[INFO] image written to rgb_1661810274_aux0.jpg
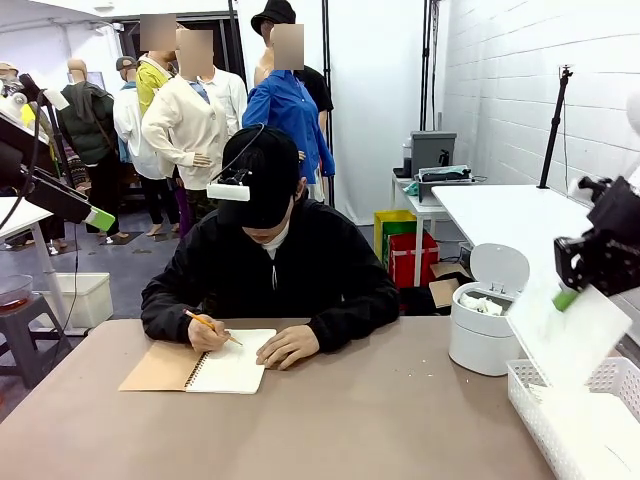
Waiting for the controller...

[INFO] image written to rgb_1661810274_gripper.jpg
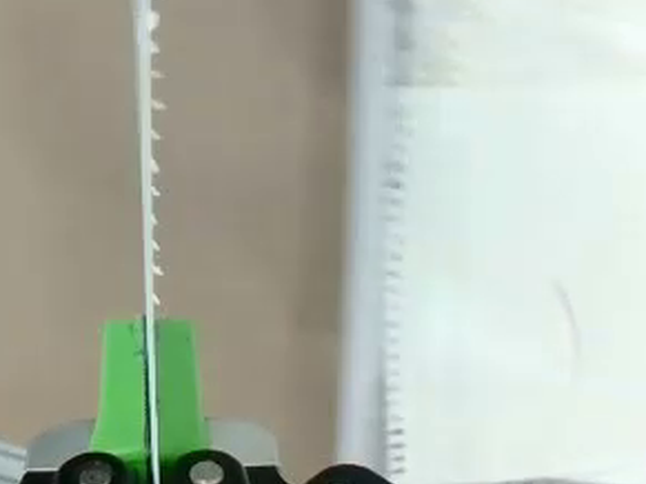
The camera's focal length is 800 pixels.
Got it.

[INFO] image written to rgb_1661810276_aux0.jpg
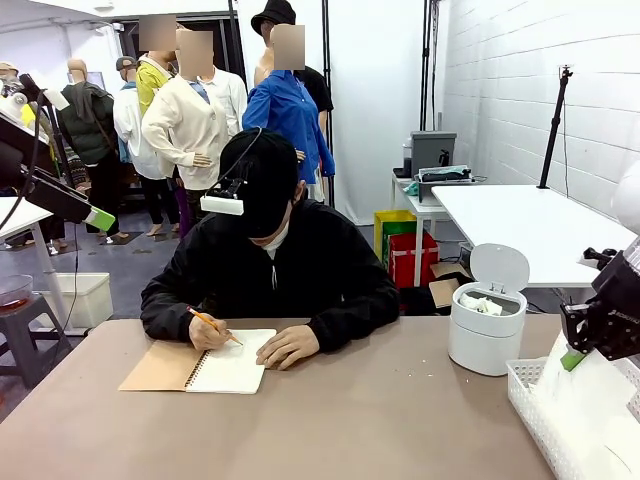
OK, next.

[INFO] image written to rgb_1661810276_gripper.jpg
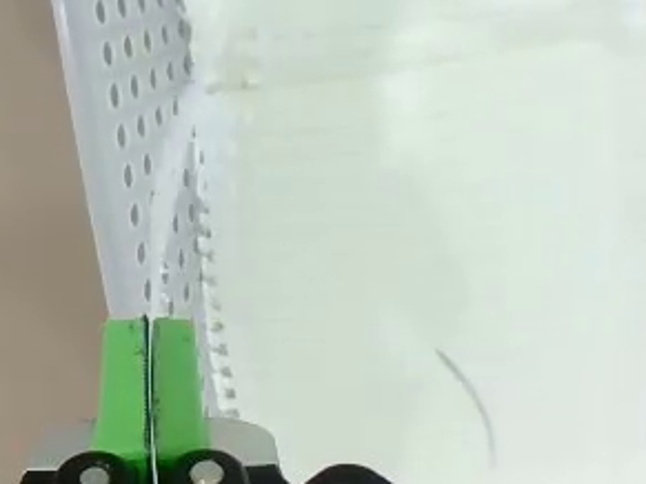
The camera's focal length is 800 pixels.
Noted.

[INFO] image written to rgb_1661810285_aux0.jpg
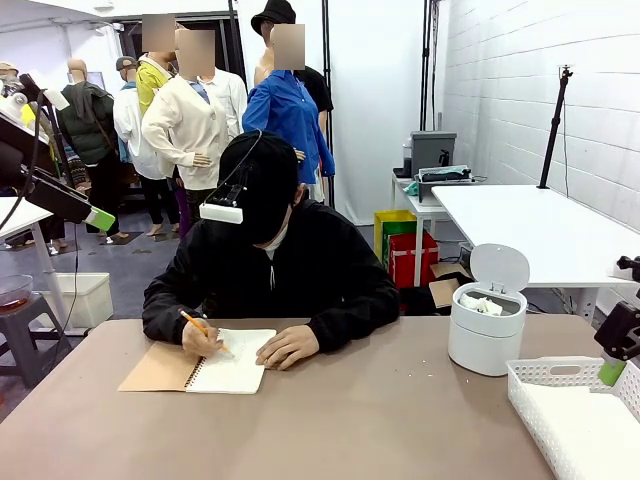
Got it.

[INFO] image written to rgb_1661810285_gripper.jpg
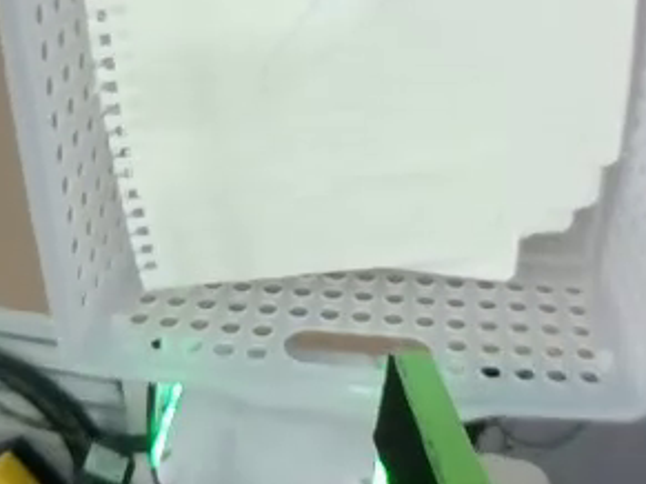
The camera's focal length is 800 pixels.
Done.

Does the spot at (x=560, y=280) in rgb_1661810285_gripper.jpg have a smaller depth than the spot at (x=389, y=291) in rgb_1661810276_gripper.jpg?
no
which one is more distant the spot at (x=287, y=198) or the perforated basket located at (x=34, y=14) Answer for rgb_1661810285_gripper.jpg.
spot at (x=287, y=198)
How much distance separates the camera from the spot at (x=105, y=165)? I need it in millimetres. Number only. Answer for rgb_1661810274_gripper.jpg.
434
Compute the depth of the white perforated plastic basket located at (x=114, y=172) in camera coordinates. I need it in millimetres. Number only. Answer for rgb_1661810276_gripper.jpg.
218
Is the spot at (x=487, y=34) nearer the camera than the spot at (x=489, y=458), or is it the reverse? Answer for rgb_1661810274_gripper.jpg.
spot at (x=487, y=34)
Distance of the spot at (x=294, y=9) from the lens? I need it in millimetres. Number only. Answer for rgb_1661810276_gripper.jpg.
239
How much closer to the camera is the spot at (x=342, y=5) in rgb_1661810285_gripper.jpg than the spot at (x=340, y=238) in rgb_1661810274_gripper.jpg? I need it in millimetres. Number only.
148
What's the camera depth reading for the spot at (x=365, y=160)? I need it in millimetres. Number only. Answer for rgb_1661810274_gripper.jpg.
356
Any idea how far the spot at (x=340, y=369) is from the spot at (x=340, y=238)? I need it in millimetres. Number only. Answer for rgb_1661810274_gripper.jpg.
74
